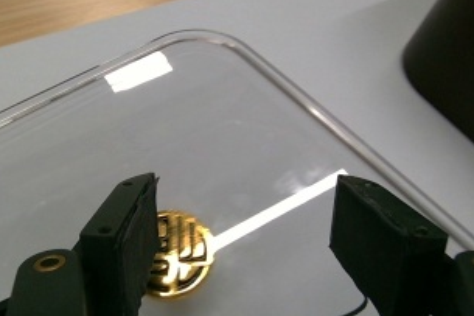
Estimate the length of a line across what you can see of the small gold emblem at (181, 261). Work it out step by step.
Real size ≈ 3.1 cm
Edge pixels: (177, 296), (188, 216)
Apparent size = √((188 − 177)² + (296 − 216)²) = 81 px
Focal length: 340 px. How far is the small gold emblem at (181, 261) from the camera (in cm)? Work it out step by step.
Depth = focal length × real size / apparent size = 340 × 3.1 / 81 = 13.0 cm
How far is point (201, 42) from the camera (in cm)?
23.1
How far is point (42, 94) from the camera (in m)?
0.199
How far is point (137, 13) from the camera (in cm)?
24.1
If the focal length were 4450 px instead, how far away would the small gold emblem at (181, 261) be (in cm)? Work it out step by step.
Depth = focal length × real size / apparent size = 4450 × 3.1 / 81 = 170.3 cm
